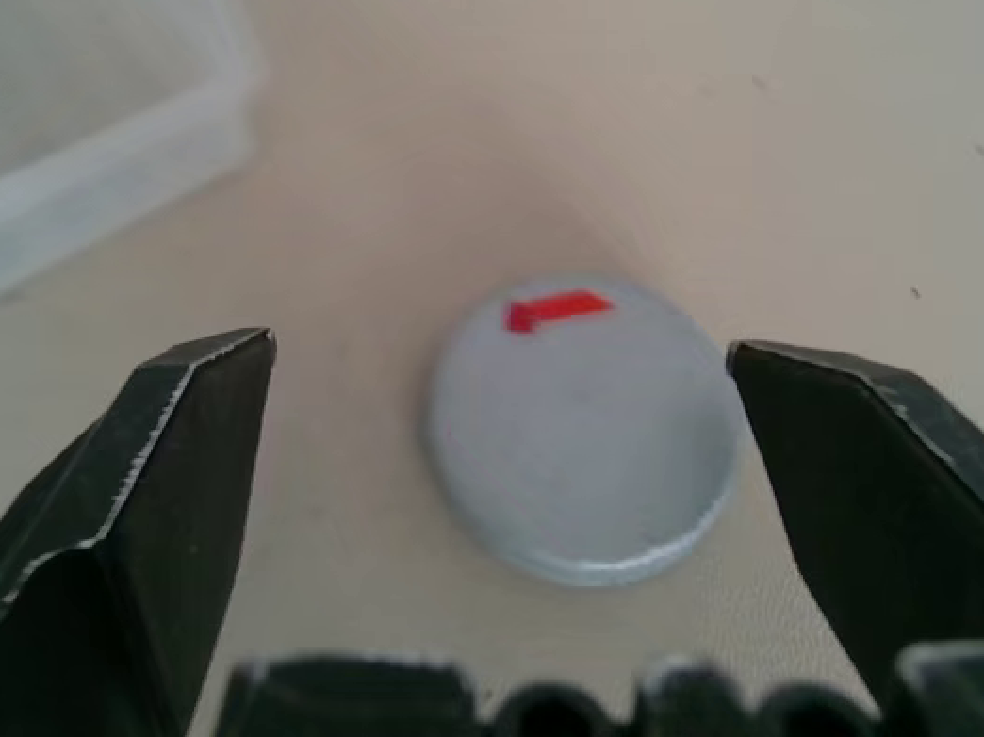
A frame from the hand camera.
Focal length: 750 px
Input: Set the gripper width for the lid located at column 585, row 426: how wide is it?
Output: Somewhere near 5.3 cm.
